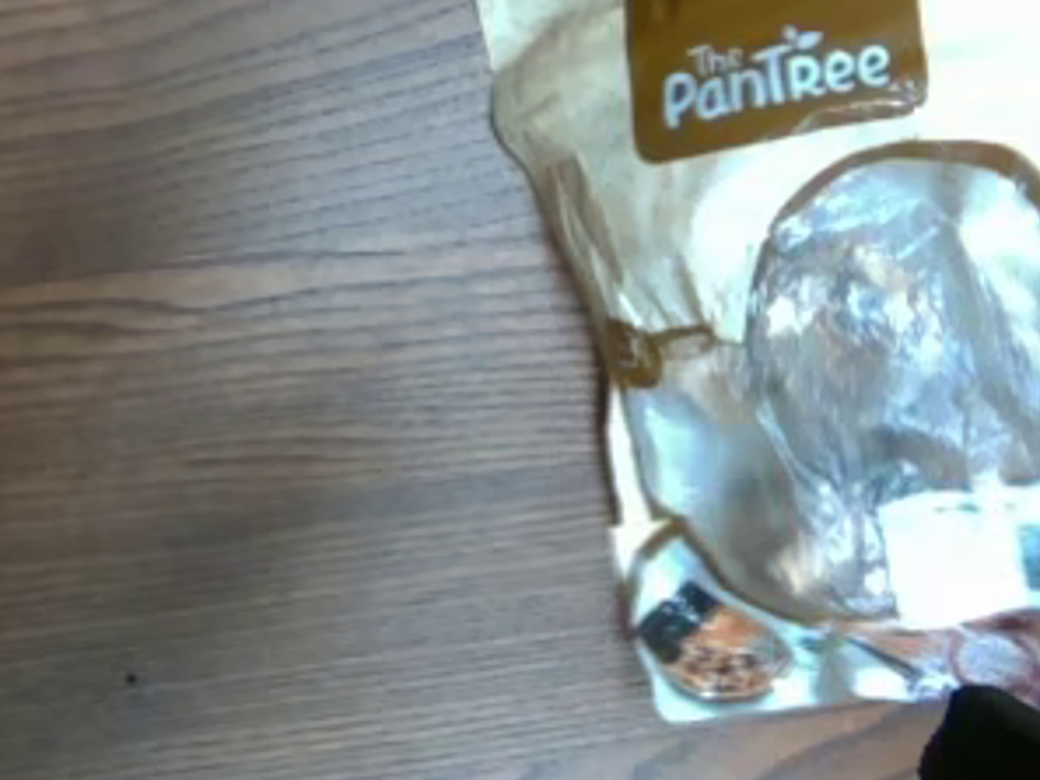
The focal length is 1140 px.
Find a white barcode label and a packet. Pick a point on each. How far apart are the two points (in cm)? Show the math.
White barcode label: at (992, 550), depth ~ 28.6 cm
Packet: at (796, 68), depth ~ 27.4 cm
Gap across the image ~ 13.1 cm
Depth gap = 28.6 - 27.4 = 1.2 cm
Distance = sqrt(gap across the image**2 + depth gap**2) = sqrt(13.1**2 + 1.2**2) = 13.2 cm
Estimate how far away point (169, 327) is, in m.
0.32
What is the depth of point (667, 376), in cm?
31.1
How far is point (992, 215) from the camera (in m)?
0.27
